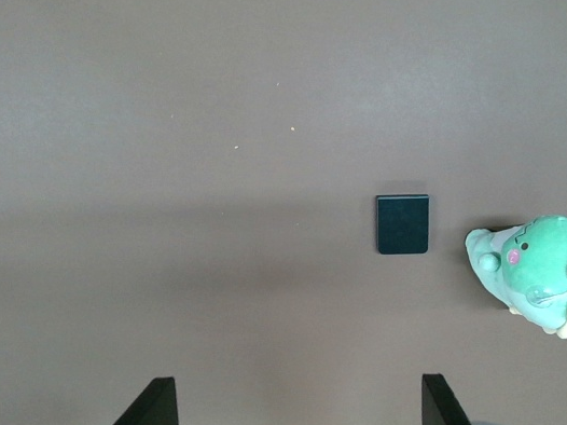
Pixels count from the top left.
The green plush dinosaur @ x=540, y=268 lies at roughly 42.9 centimeters from the camera.
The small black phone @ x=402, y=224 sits 58.6 centimeters from the camera.
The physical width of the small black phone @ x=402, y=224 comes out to 7.4 centimeters.
